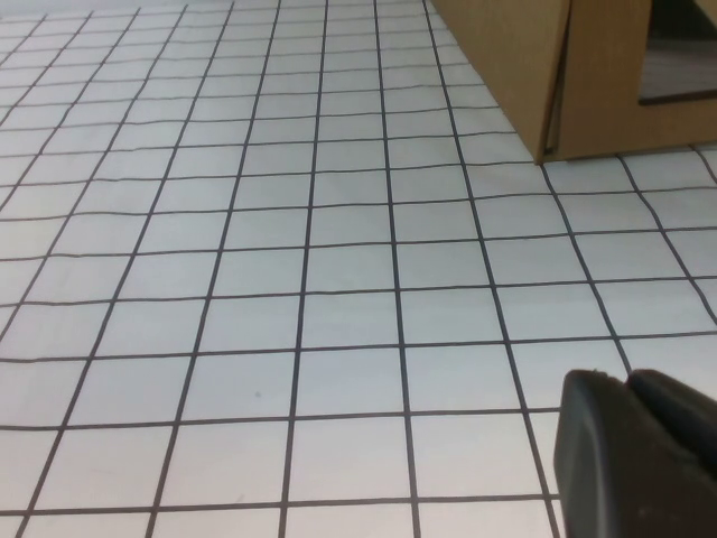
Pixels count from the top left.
Q: Camera-wise, the point at <682, 168> or the point at <115, 59>, which is closer?
[A] the point at <682, 168>
[B] the point at <115, 59>
A: [A] the point at <682, 168>
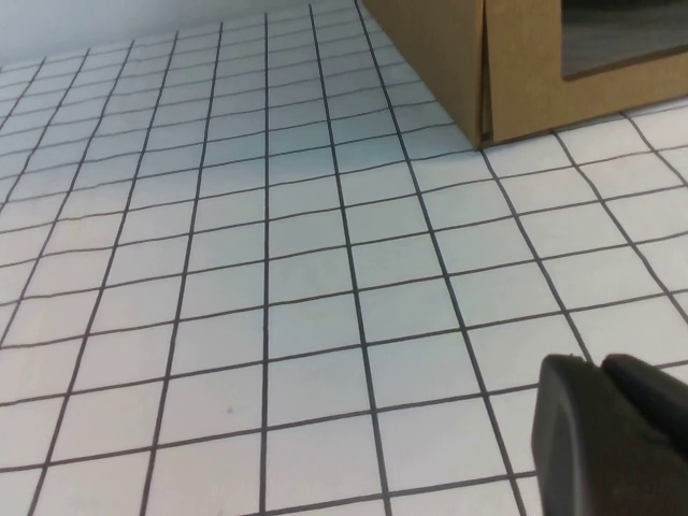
Q: Camera-wise, the point at <144, 448> or the point at <638, 454>, which is closer?
[A] the point at <144, 448>
[B] the point at <638, 454>
A: [B] the point at <638, 454>
